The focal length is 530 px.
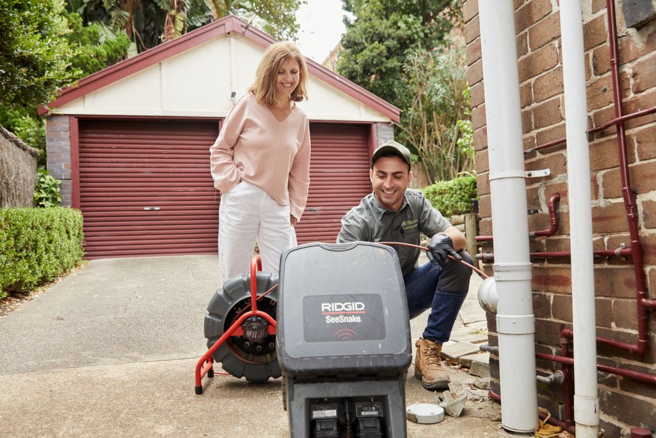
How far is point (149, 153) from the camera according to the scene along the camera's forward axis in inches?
383

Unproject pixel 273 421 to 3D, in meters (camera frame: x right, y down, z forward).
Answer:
(-0.22, 0.84, 2.20)

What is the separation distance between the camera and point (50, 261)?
634cm

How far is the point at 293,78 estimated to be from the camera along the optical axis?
2875 mm

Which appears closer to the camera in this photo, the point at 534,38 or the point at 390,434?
the point at 390,434

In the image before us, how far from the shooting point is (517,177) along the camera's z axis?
2012mm

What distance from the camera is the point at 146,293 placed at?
574 centimetres

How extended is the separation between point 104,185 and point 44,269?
374cm

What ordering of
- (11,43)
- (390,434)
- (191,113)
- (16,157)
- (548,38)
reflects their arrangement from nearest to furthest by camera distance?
(390,434), (548,38), (11,43), (16,157), (191,113)

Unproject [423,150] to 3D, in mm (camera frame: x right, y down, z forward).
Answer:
(2603, -1863, 14383)

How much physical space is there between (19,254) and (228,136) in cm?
368

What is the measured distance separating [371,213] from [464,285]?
1.97ft

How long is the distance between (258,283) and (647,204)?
1.67 m

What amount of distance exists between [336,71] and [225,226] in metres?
16.8

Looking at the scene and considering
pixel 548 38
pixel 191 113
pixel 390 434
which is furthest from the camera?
pixel 191 113

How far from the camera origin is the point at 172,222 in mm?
9844

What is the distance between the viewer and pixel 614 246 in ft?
5.87

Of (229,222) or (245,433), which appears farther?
(229,222)

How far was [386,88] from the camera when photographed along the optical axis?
15.8 metres

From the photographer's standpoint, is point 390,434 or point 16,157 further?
point 16,157

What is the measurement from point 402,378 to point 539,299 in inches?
32.3

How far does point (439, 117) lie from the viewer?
14.2 m

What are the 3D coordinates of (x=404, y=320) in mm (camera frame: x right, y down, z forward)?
(241, 321, 1665)
